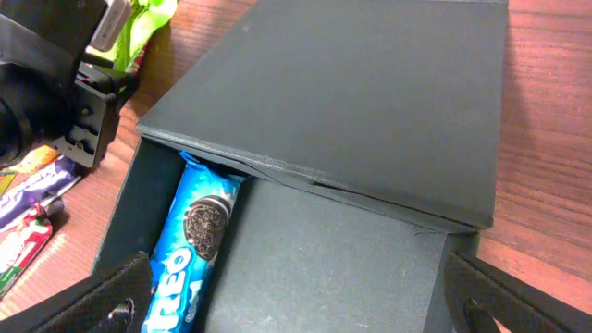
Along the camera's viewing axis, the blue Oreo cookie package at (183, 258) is 20 cm out.
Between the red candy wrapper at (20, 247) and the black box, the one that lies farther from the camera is the red candy wrapper.
